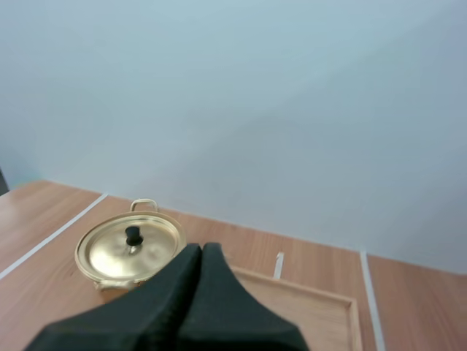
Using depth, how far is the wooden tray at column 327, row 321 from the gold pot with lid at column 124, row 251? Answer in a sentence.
The gold pot with lid at column 124, row 251 lies at a distance from the wooden tray at column 327, row 321 of about 330mm.
